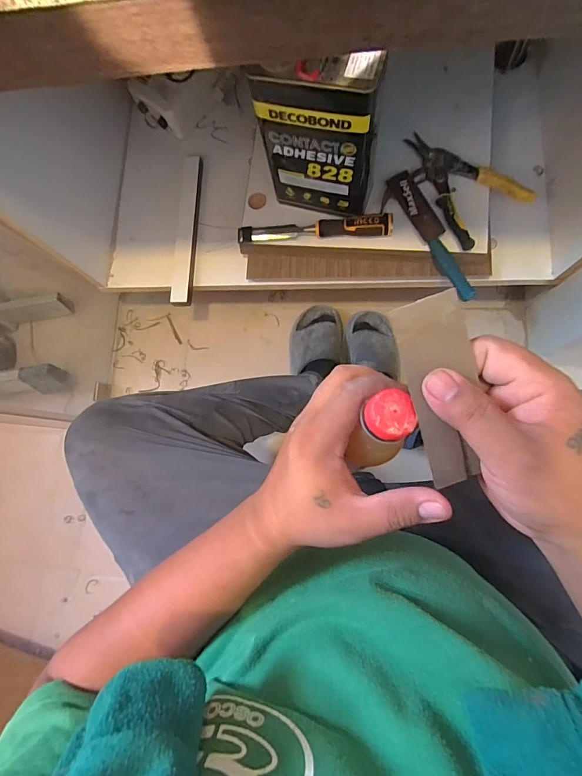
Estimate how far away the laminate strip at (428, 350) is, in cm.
22.2
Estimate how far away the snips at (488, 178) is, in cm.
65.9
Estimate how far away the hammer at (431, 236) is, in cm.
65.4
